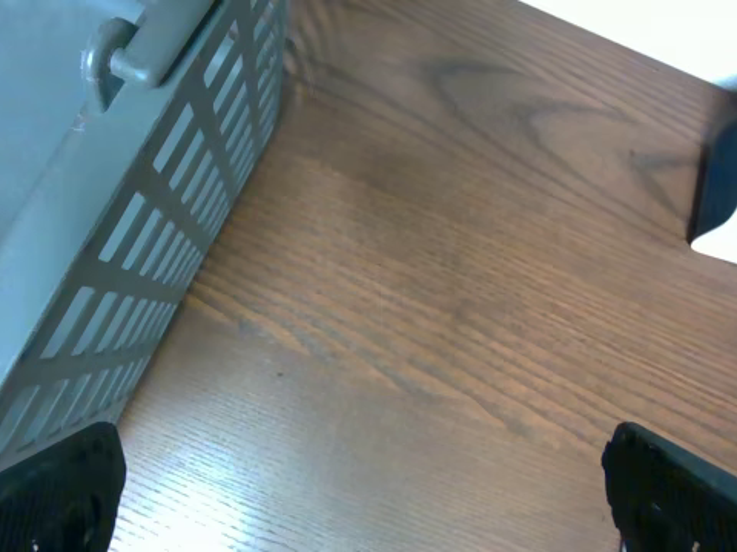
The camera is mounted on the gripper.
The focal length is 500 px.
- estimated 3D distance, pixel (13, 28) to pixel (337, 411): 39.1 centimetres
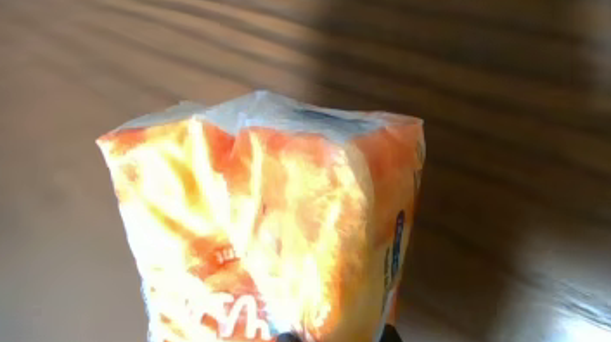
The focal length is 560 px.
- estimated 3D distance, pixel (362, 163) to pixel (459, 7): 4.1 centimetres
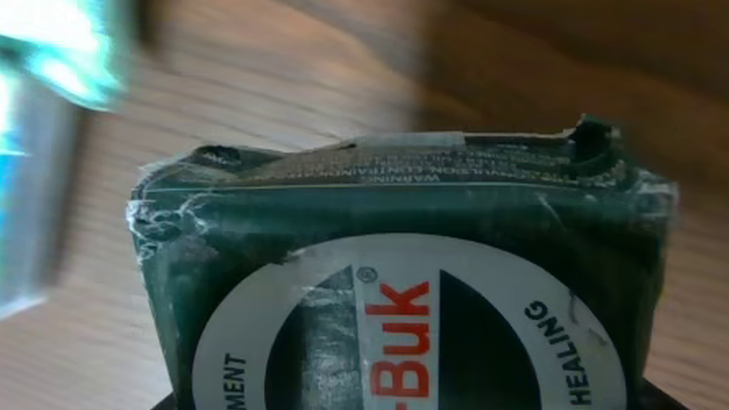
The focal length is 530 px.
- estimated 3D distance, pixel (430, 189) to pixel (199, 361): 3.8 centimetres
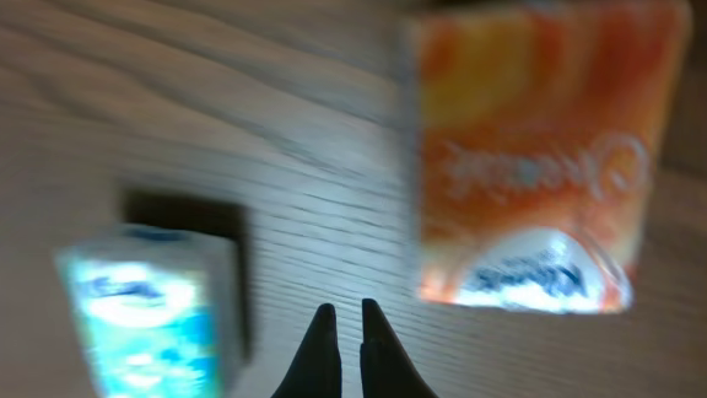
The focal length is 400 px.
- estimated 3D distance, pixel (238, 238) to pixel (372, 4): 9.3 centimetres
